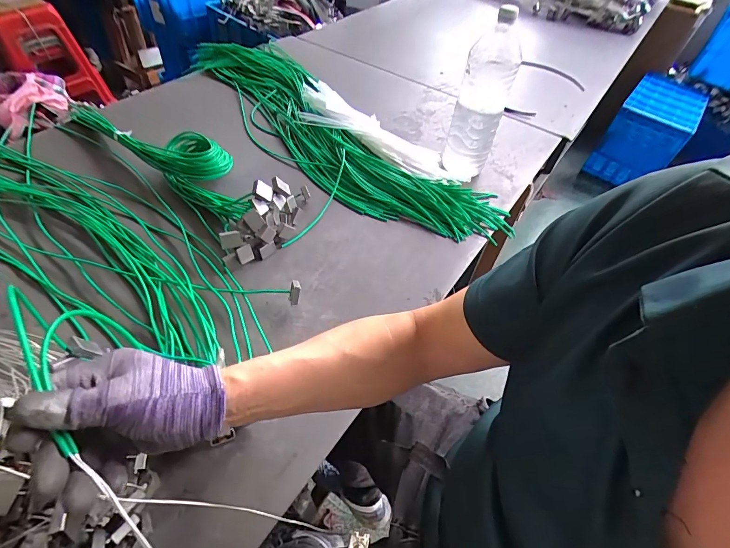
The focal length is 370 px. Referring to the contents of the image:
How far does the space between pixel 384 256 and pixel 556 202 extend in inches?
64.65

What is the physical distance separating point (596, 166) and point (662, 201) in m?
2.099

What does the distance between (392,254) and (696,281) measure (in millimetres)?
539

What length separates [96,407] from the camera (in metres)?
0.243

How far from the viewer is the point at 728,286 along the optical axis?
0.148m

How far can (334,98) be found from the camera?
92.4 cm

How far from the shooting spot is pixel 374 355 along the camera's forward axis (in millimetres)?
347

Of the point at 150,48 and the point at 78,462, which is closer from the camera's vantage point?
the point at 78,462

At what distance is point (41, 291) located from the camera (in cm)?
59.3

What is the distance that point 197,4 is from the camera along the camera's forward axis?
1.504 m

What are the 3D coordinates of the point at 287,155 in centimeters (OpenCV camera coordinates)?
(-18.0, -27.7, 85.5)

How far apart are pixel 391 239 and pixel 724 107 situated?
2.300 metres

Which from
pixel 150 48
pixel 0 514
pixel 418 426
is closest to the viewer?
pixel 0 514

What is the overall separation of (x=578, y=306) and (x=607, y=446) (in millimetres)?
81

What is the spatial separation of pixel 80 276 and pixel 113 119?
73.0cm

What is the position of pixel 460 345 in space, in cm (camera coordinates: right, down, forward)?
(8.7, 6.5, 33.3)

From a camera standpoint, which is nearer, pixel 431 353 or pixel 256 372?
pixel 256 372

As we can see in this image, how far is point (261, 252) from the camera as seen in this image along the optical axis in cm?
66.7

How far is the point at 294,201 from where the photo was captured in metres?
0.708

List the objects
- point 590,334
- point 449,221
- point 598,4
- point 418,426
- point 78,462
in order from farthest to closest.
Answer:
point 598,4
point 449,221
point 418,426
point 78,462
point 590,334

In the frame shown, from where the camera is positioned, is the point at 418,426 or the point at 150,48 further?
the point at 150,48

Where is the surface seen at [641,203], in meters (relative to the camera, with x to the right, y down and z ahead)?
(0.166, -0.043, 0.220)

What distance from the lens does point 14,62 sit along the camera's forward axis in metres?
1.765
